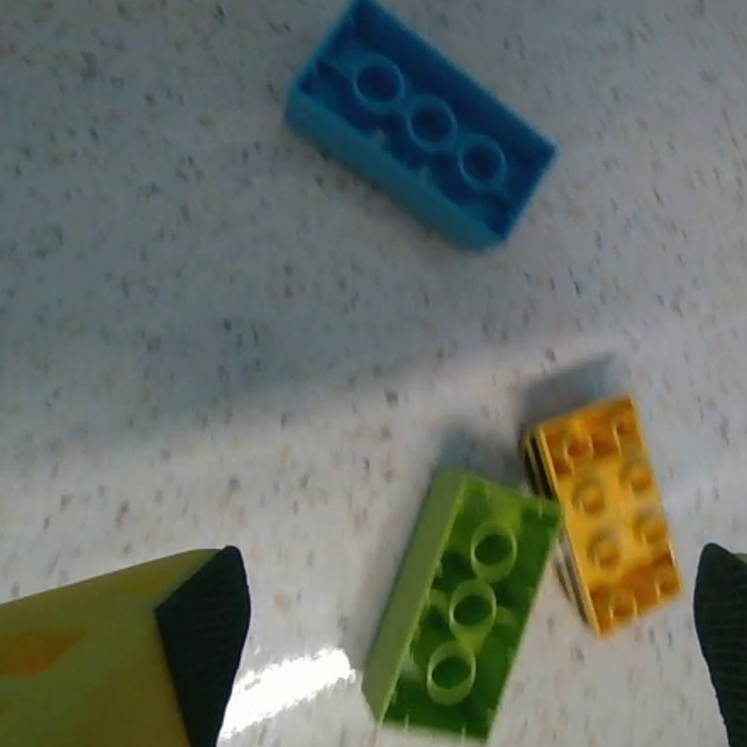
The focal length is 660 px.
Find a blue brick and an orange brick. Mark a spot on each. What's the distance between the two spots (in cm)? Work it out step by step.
Blue brick: at (422, 119), depth ~ 16.7 cm
Orange brick: at (608, 517), depth ~ 18.4 cm
Offset in the image plane ~ 11.7 cm
Depth offset = 18.4 - 16.7 = 1.7 cm
Total distance = sqrt(offset in the image plane**2 + depth offset**2) = sqrt(11.7**2 + 1.7**2) = 11.8 cm
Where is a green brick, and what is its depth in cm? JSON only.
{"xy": [464, 605], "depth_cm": 16.9}
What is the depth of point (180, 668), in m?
0.074
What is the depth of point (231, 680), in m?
0.088
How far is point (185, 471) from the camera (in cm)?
16.4
